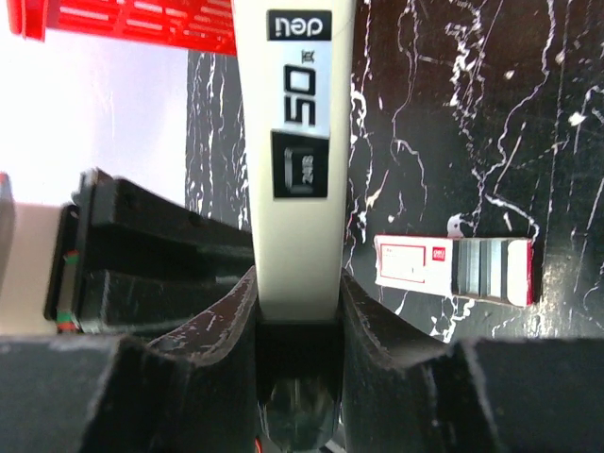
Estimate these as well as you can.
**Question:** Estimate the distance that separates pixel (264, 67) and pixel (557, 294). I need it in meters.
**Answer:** roughly 0.207 m

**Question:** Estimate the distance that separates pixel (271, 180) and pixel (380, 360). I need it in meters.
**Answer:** roughly 0.048 m

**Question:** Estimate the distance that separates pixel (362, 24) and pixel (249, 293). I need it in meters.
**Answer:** roughly 0.292 m

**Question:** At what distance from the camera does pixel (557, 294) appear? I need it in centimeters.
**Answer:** It's roughly 20.4 cm from the lens.

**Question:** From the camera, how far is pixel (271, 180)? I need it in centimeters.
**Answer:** About 9.0 cm from the camera.

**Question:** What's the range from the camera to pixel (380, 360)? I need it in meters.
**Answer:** Somewhere near 0.068 m.

